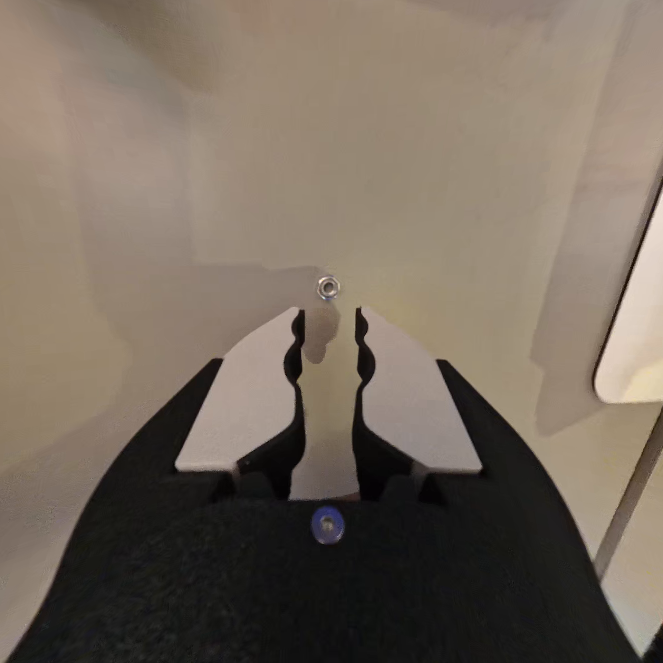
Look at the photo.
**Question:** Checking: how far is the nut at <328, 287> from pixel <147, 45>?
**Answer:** Straight line: 139 millimetres.

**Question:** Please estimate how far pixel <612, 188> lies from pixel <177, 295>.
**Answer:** Close to 287 millimetres.

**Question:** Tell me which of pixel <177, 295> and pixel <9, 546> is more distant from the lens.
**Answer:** It's pixel <9, 546>.

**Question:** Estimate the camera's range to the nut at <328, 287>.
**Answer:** Roughly 173 millimetres.

